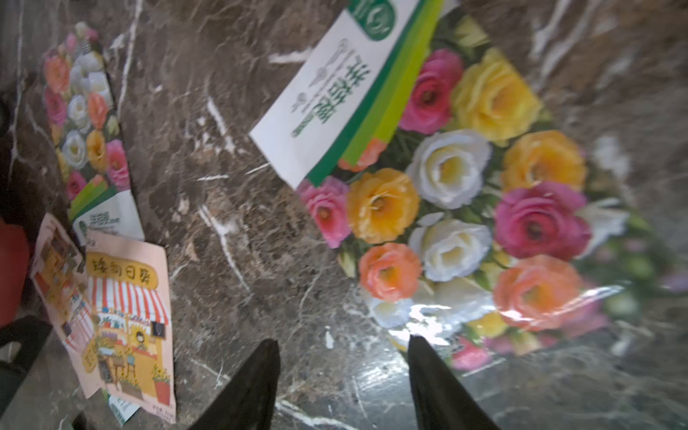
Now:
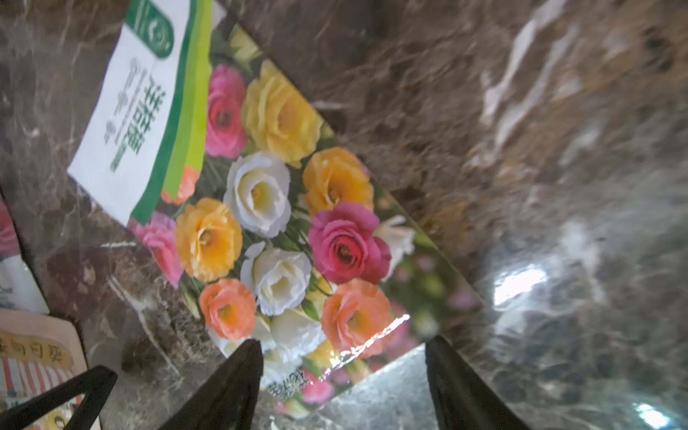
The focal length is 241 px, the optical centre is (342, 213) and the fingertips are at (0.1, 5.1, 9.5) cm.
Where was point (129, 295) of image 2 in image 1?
[216, 221]
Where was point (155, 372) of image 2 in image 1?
[228, 289]
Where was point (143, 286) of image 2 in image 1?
[229, 213]
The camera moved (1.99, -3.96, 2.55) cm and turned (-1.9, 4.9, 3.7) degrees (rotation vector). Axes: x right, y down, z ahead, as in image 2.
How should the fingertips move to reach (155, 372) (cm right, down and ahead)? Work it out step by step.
Match in image 1: (228, 289)
Lens distortion: small
Without the rotation = (228, 289) rotated by (1.9, -4.9, -3.7) degrees = (208, 292)
Disparity in y = 292 - 372 = -80 px
Pixels from centre = 292 - 213 = 79 px
Depth = (focal length * move down - pixels from centre * move ahead) / disparity = (241 * (-3.96) - 79 * 2.55) / (-80) = (-954.36 - 201.45) / (-80) = -1155.81 / (-80) = 14.4 cm
Right of the camera: about -11.2 cm
Down from the camera: about 8.8 cm
From the fingertips = (right, down, depth) - fingertips = (-11.2, 8.8, 14.4) - (0.1, 5.1, 9.5) = (-11.3, 3.7, 4.9) cm
Is that point where the fingertips would close? no
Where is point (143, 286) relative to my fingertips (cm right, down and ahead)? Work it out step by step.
Match in image 1: (229, 213)
Lens distortion: small
Without the rotation = (229, 213) rotated by (1.9, -4.9, -3.7) degrees = (203, 213)
Disparity in y = 213 - 286 = -73 px
Pixels from centre = 213 - 213 = 0 px
Depth = (focal length * move down - pixels from centre * move ahead) / disparity = (241 * (-3.96) - 0 * 2.55) / (-73) = (-954.36 - 0) / (-73) = -954.36 / (-73) = 13.1 cm
Right of the camera: about -10.8 cm
Down from the camera: about 3.7 cm
From the fingertips = (right, down, depth) - fingertips = (-10.8, 3.7, 13.1) - (0.1, 5.1, 9.5) = (-10.9, -1.4, 3.6) cm
Is that point where the fingertips would close? no
